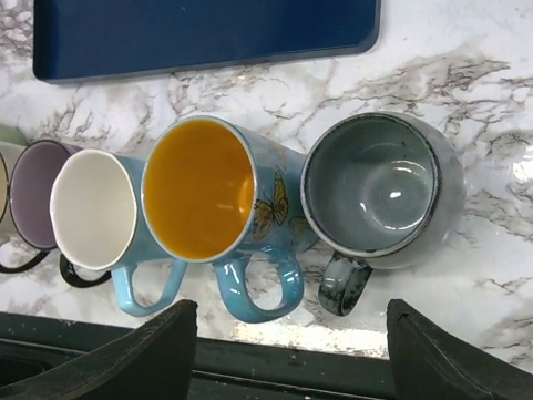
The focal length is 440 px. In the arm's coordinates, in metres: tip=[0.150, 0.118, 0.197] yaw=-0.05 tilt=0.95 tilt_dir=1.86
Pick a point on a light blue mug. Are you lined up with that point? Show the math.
Light blue mug: pixel (100, 228)
Spot straight below the gripper: (407, 279)
Error right in the image ≈ -0.202 m
Error up in the image ≈ 0.039 m
Image right, in the arm's axes = (cos(yaw), sin(yaw)) = (cos(-0.05), sin(-0.05)) = (0.999, -0.050)
Image up, in the arm's axes = (-sin(yaw), cos(yaw)) = (0.050, 0.999)
Move = error right × image right + error up × image up = -0.202 × (0.999, -0.050) + 0.039 × (0.050, 0.999) = (-0.200, 0.049) m
Goal = tip + move = (0.150, 0.118) + (-0.200, 0.049) = (-0.050, 0.167) m
Distance to move = √((-0.200)² + 0.049²) = 0.206 m
Lined up (within 0.02 m)? 0.206 ≥ 0.02, so no
